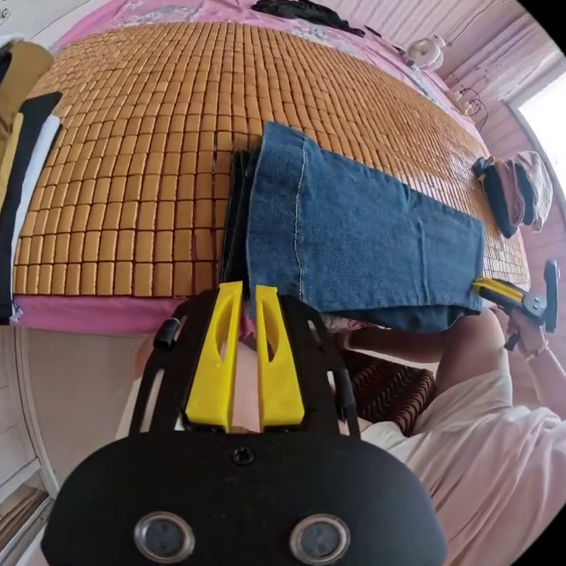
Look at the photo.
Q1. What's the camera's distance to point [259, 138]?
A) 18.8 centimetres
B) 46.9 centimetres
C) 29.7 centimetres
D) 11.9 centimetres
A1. C)

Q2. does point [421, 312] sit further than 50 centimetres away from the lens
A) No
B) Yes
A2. A)

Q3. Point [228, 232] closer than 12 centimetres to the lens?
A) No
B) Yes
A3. A)

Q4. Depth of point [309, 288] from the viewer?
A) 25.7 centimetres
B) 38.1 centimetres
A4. A)

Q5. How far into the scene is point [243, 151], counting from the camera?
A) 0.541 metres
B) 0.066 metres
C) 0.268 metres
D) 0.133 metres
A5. C)

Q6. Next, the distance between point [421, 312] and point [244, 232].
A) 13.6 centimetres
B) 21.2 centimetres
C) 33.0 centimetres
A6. C)

